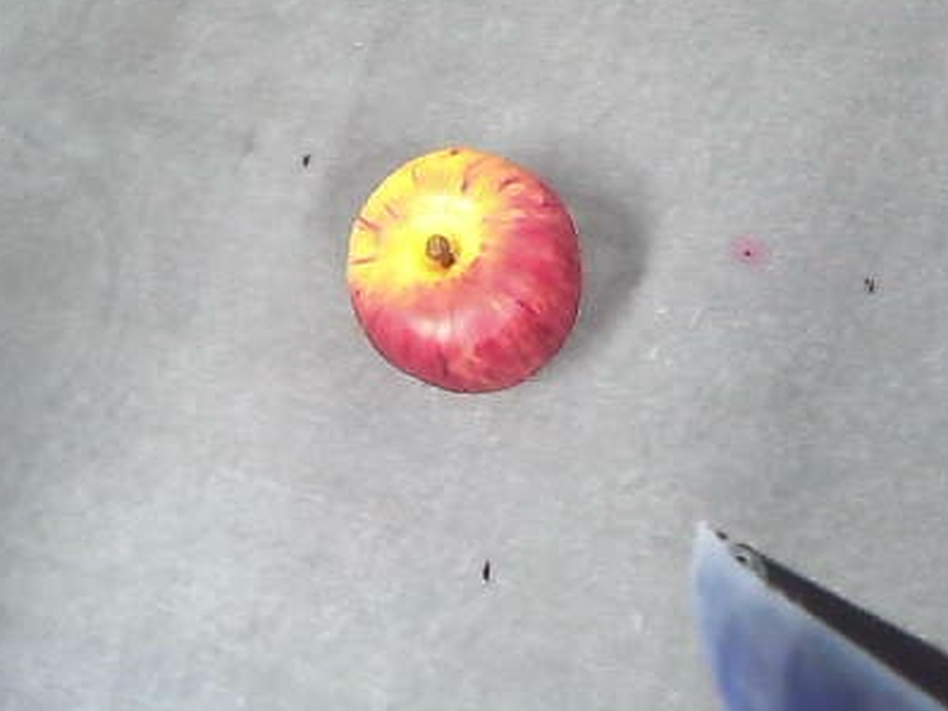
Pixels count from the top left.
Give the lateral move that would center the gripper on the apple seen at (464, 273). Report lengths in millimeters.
34 millimeters to the right
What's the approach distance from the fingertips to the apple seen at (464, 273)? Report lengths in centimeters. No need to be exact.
about 18 centimeters
